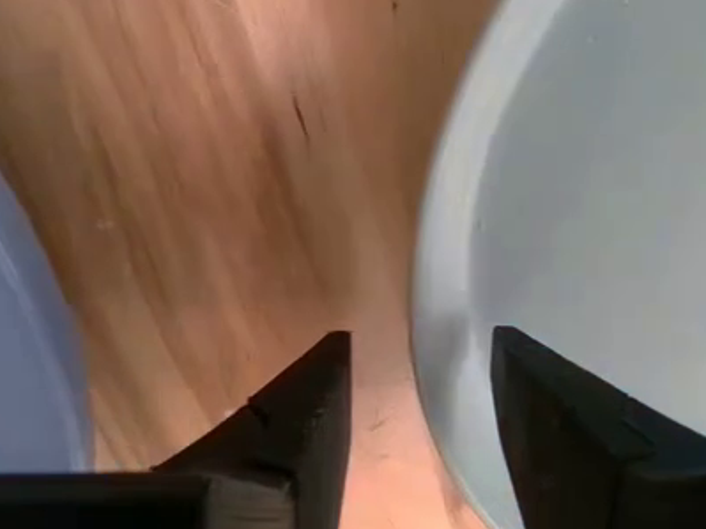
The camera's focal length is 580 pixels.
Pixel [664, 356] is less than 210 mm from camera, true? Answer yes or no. yes
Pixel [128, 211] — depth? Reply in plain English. About 114 mm from the camera.
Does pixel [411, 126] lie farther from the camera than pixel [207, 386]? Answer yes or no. no
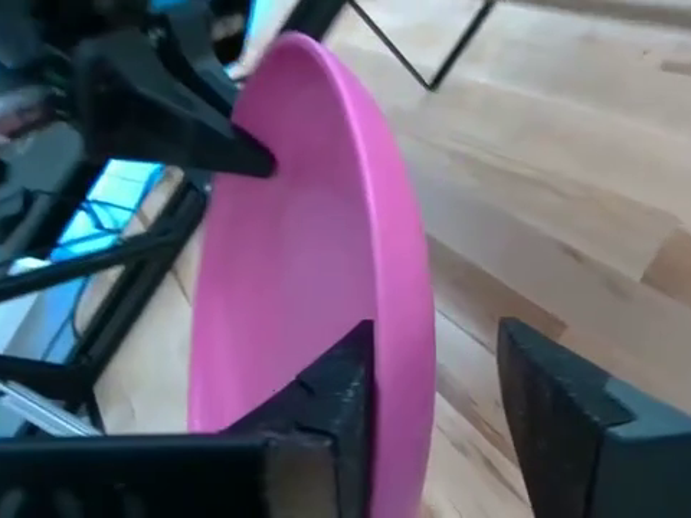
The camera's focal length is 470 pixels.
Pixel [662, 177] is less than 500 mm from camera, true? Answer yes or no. yes
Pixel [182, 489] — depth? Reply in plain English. About 37 mm from the camera.
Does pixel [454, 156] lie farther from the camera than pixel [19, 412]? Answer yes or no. no
